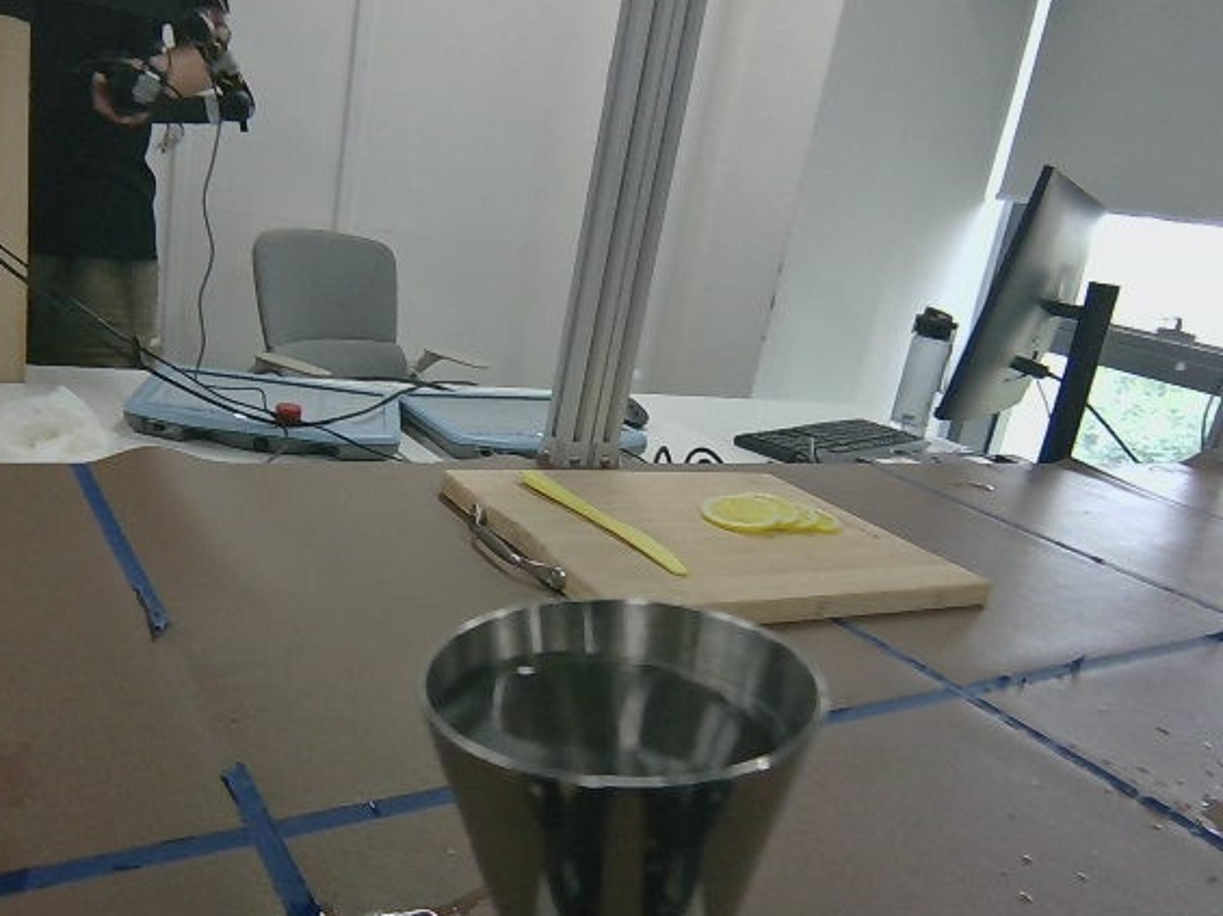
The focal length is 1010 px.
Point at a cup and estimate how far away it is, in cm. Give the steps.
Location: (600, 871)
Opposite edges: (457, 803), (780, 803)
Apparent size = 780 − 457 = 323 px
Physical size ≈ 6.5 cm
Depth = focal length × physical size ÷ apparent size = 1010 × 6.5 ÷ 323 = 20.3 cm
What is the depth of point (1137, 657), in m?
0.67
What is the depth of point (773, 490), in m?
0.90
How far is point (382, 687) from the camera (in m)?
0.49
